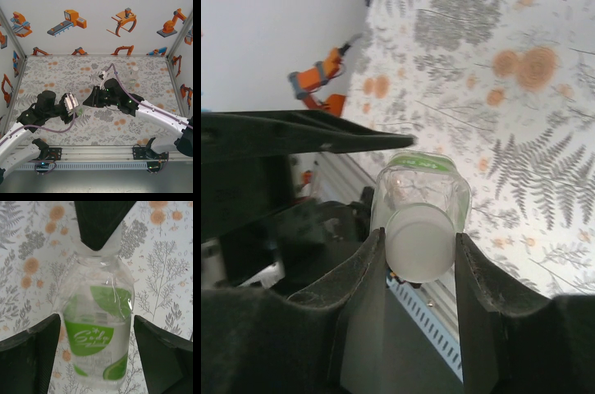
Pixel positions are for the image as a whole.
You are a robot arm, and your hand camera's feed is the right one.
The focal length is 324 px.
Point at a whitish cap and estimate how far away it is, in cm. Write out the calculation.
Position in the image: (419, 242)
Endpoints: (420, 203), (420, 283)
Size in pixels = 283 − 203 = 80 px
Real size ≈ 3.5 cm
Distance from the camera = focal length × real size / size in pixels = 324 × 3.5 / 80 = 14.2 cm
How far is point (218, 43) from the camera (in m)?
0.517
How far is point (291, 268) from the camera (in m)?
0.208
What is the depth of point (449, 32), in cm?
43.3
